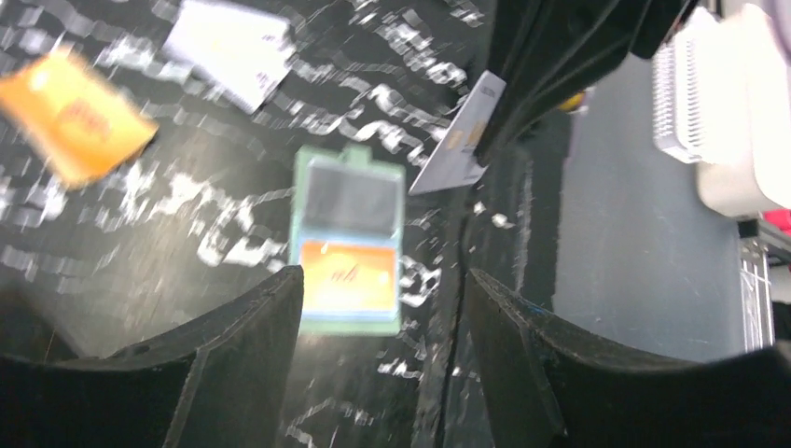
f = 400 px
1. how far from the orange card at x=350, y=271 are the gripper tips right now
about 207 mm
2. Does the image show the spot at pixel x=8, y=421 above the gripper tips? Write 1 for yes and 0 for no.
0
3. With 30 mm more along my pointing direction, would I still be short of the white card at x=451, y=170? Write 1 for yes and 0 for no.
1
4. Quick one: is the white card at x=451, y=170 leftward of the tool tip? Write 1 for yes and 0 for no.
0
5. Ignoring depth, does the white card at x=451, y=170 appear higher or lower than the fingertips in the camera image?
higher
